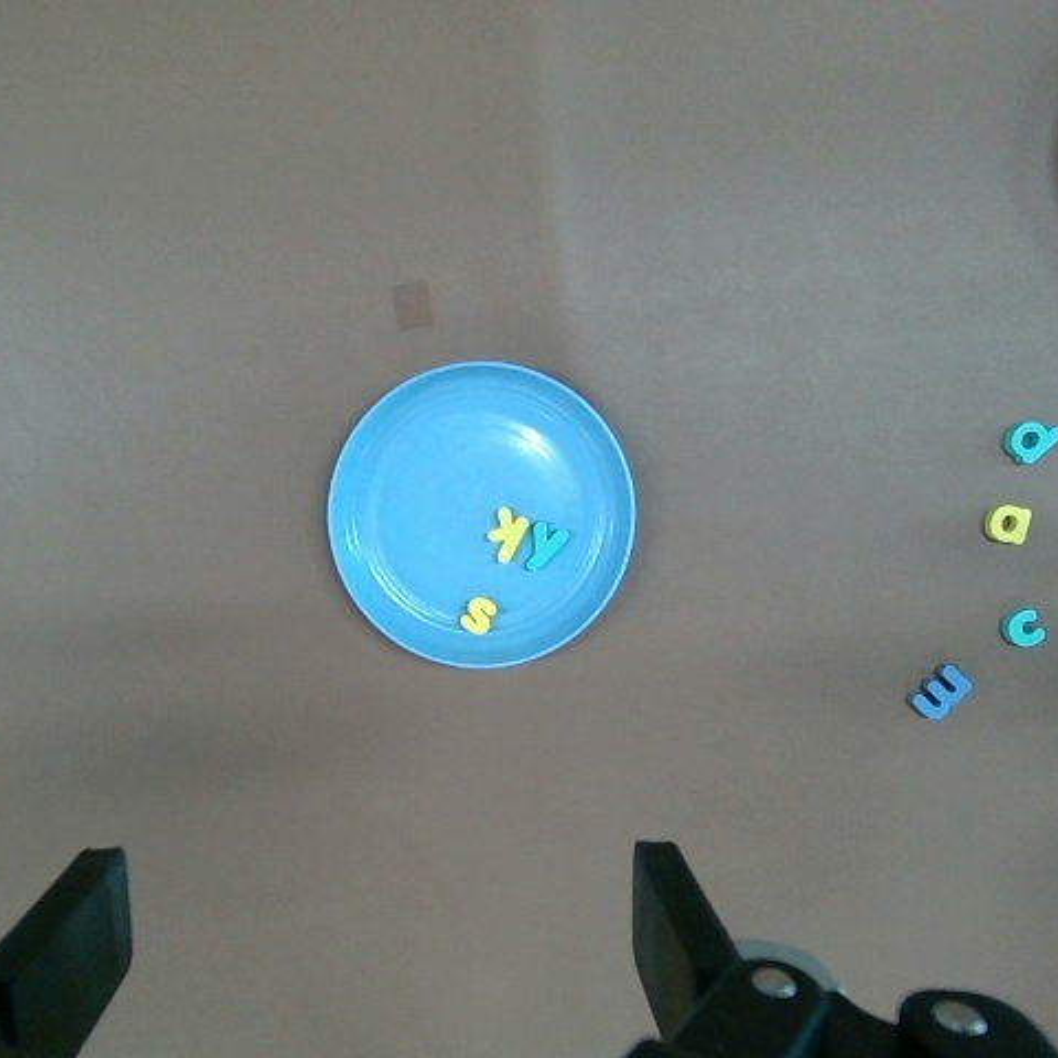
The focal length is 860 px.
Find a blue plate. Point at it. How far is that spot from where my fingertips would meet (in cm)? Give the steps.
Where the fingertips would meet: at (385, 861), depth ~ 16.4 cm
Blue plate: at (463, 441), depth ~ 56.1 cm
Ahead = object depth - fingertip depth = 56.1 - 16.4 = 39.7 cm
Right of the fingertips ~ 2.7 cm
Down from the fingertips ~ -12.6 cm
Distance = sqrt(ahead**2 + right**2 + down**2) = sqrt(39.7**2 + 2.7**2 + (-12.6)**2) = 41.7 cm
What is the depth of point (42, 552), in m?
0.583
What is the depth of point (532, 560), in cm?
56.6
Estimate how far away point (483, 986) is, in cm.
60.9
